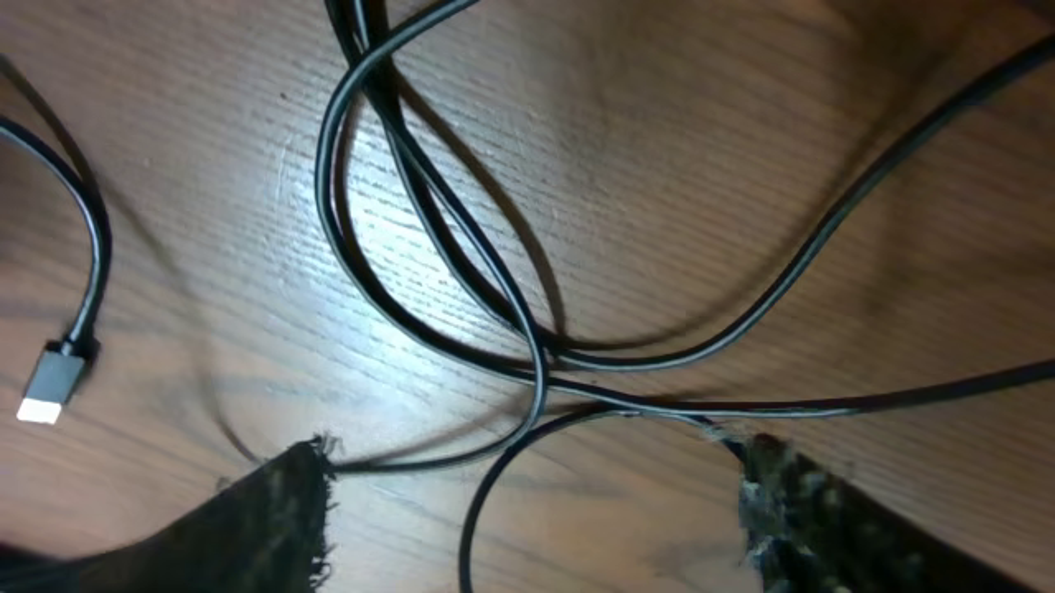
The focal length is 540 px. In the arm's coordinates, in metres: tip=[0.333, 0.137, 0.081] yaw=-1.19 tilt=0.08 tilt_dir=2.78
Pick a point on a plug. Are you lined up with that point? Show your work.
Plug: at (63, 361)
Where the gripper would land: (540, 266)
Error right in the image ≈ -0.192 m
Error up in the image ≈ -0.049 m
Image right, in the arm's axes = (cos(yaw), sin(yaw)) = (cos(-1.19), sin(-1.19)) = (0.372, -0.928)
Image up, in the arm's axes = (-sin(yaw), cos(yaw)) = (0.928, 0.372)
Move = error right × image right + error up × image up = -0.192 × (0.372, -0.928) + (-0.049) × (0.928, 0.372) = (-0.117, 0.160) m
Goal = tip + move = (0.333, 0.137) + (-0.117, 0.160) = (0.216, 0.297) m
Length of the move = √((-0.117)² + 0.160²) = 0.198 m
Lined up (within 0.02 m)? 0.198 ≥ 0.02, so no
